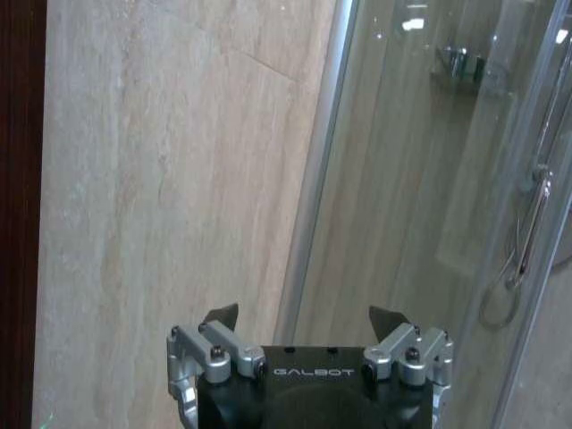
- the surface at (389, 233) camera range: 599 millimeters
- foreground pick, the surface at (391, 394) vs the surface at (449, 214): the surface at (391, 394)
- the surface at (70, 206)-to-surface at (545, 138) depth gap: 75 millimeters
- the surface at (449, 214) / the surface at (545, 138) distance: 161 millimeters
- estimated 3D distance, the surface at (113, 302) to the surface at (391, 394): 458 millimeters
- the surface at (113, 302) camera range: 446 millimeters
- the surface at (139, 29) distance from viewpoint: 388 millimeters
